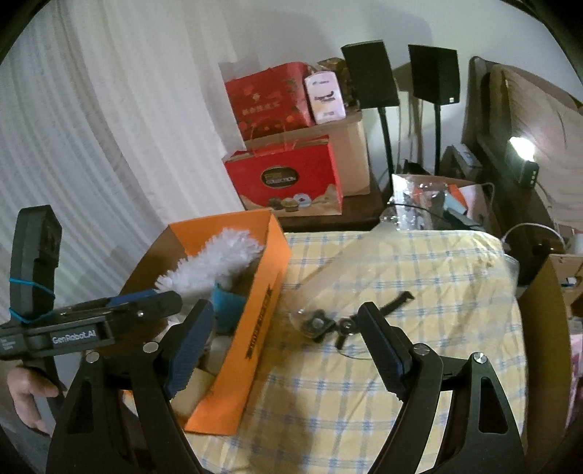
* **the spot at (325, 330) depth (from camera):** 26cm
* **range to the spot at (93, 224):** 35cm
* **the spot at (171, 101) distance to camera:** 39cm
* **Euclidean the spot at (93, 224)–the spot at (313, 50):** 98cm
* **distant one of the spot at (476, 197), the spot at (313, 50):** The spot at (313, 50)
